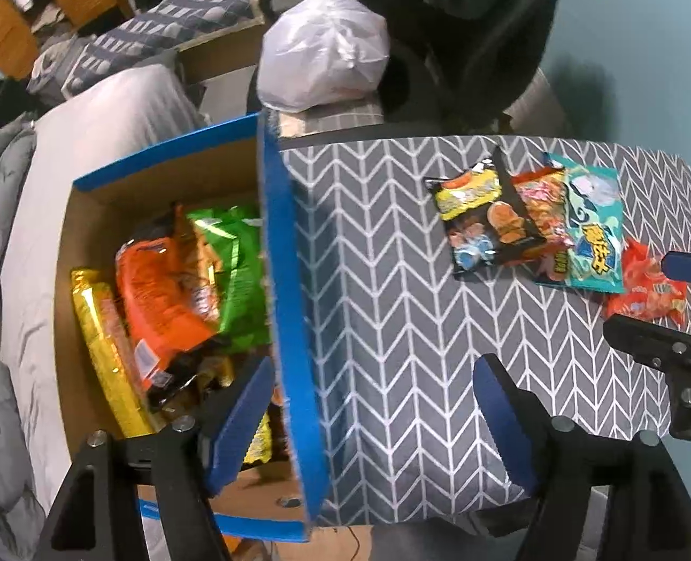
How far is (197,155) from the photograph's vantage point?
253mm

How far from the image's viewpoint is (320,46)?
0.469m

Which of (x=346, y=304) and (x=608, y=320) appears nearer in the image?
(x=608, y=320)

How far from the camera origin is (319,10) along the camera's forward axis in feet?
1.514

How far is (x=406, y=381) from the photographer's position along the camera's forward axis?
281 millimetres

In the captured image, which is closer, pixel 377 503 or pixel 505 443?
pixel 505 443

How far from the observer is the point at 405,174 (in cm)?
32.4

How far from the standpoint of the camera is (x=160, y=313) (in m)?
0.218

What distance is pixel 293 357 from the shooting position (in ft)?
0.731

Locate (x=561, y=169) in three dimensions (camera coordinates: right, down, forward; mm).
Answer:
(198, -103, 243)

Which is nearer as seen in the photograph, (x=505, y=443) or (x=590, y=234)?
(x=505, y=443)

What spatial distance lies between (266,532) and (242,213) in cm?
26.7

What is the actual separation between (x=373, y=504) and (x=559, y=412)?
20.3 cm

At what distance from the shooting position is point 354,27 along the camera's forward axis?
0.478m

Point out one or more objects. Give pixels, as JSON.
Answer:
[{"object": "blue box", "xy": [288, 316]}]

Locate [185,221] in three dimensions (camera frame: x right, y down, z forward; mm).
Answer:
(-148, -53, 275)

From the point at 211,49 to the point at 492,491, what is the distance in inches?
67.18

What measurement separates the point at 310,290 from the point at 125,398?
0.199 metres
